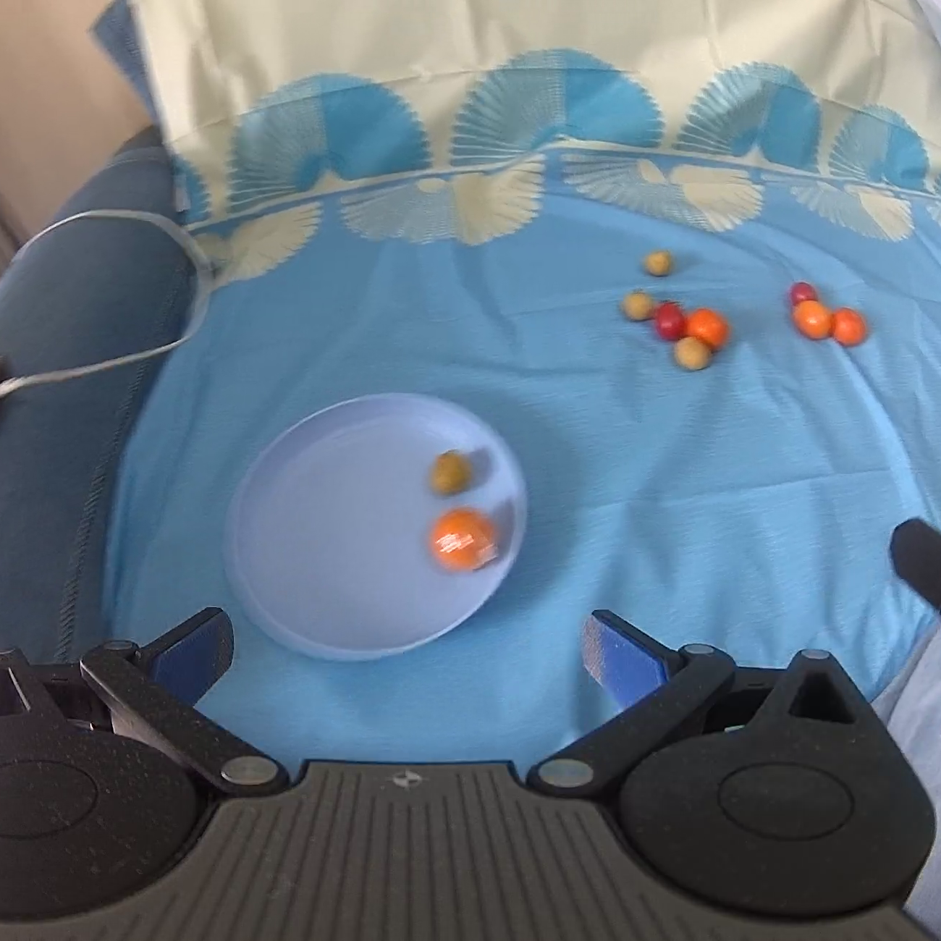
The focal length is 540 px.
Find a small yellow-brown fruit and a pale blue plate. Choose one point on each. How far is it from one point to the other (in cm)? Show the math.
Small yellow-brown fruit: pixel (452, 468), depth ~ 35.6 cm
Pale blue plate: pixel (331, 567), depth ~ 34.8 cm
Difference across the image ~ 10.2 cm
Depth difference = 35.6 - 34.8 = 0.8 cm
Straight-line distance = sqrt(difference across the image**2 + depth difference**2) = sqrt(10.2**2 + 0.8**2) = 10.2 cm
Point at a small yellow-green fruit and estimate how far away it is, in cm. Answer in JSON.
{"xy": [657, 263], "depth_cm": 44.0}
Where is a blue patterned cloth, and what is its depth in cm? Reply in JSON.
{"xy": [729, 504], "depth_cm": 32.1}
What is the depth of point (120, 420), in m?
0.430
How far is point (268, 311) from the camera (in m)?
0.525
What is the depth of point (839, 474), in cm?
31.0
